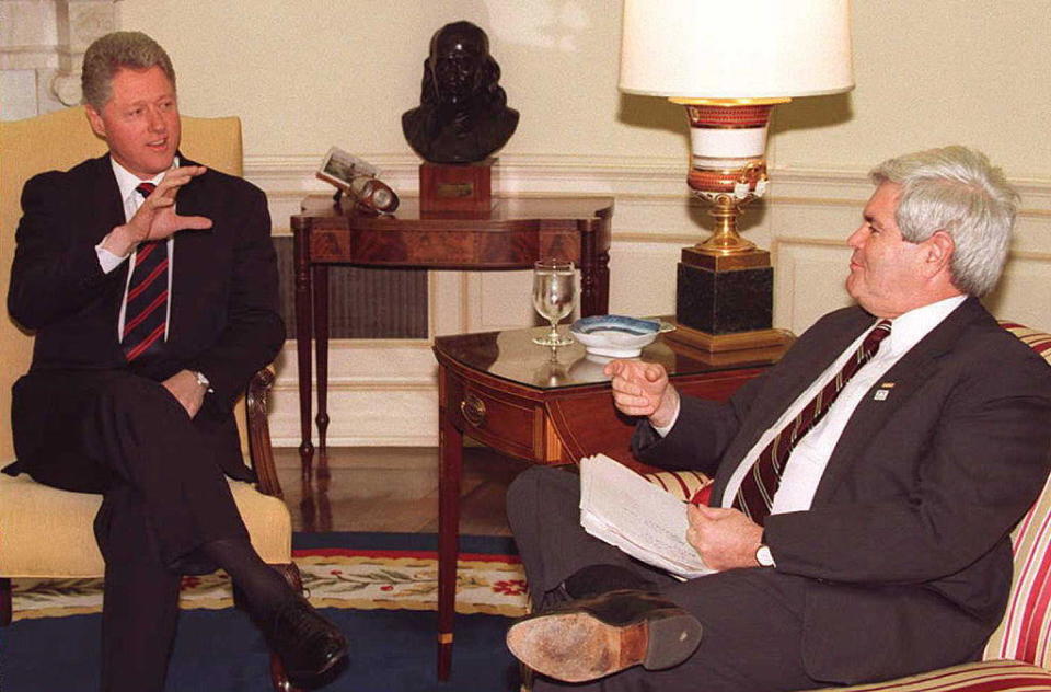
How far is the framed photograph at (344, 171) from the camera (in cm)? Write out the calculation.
Edges: (326, 153), (376, 178)
Real size ≈ 17.3 cm
Size in pixels = √((376 − 326)² + (178 − 153)²) = 56 px
Focal length ≈ 1350 px
Depth = focal length × real size / size in pixels = 1350 × 17.3 / 56 = 417.1 cm
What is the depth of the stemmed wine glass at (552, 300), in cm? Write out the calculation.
Edges: (554, 259), (554, 350)
Real size ≈ 18.9 cm
Size in pixels = 350 − 259 = 91 px
Depth = focal length × real size / size in pixels = 1350 × 18.9 / 91 = 280.4 cm
